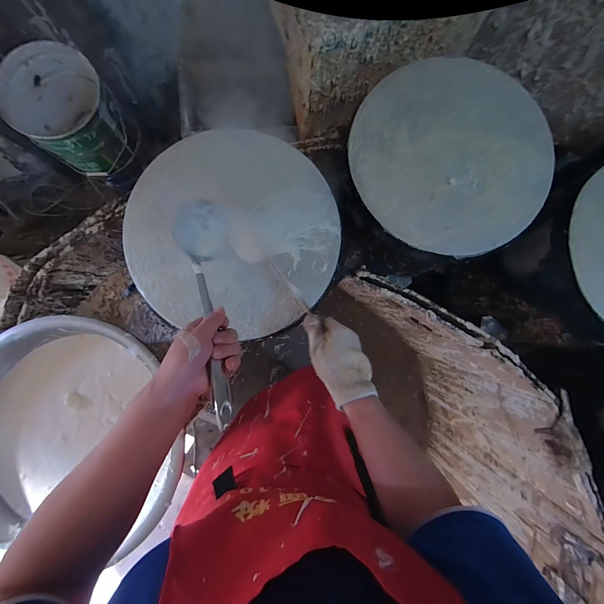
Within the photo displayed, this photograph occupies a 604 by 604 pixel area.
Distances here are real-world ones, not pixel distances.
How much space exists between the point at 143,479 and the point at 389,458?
0.927ft

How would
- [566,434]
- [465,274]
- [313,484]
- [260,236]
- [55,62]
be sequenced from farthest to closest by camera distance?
[55,62] > [465,274] > [566,434] > [260,236] > [313,484]

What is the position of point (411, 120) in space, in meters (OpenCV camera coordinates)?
(0.201, -0.334, 0.512)

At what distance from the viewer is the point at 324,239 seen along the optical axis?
20.10 inches

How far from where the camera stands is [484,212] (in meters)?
0.515

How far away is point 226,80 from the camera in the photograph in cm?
111.5

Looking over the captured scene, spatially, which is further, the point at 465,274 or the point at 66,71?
the point at 66,71

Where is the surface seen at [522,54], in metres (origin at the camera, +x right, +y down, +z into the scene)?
(0.697, -0.782, 0.880)

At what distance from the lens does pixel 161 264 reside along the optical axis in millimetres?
492

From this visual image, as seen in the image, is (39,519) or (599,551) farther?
(599,551)

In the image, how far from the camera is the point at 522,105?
0.515 meters

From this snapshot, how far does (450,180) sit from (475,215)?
0.262 ft

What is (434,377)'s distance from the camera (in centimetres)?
120.0

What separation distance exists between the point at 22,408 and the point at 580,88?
175.0cm

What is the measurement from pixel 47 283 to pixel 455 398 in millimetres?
1324

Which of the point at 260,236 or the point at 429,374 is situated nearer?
the point at 260,236

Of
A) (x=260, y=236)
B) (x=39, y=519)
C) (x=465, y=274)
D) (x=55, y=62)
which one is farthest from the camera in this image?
(x=55, y=62)

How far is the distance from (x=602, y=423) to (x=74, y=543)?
1040mm

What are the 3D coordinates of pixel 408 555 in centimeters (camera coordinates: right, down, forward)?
(9.0, 21.5, 23.6)

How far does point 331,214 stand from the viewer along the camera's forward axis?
51.4cm

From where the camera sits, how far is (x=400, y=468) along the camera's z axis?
34.7 cm

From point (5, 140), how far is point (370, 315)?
1649 mm

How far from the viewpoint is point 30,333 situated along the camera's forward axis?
0.584 m
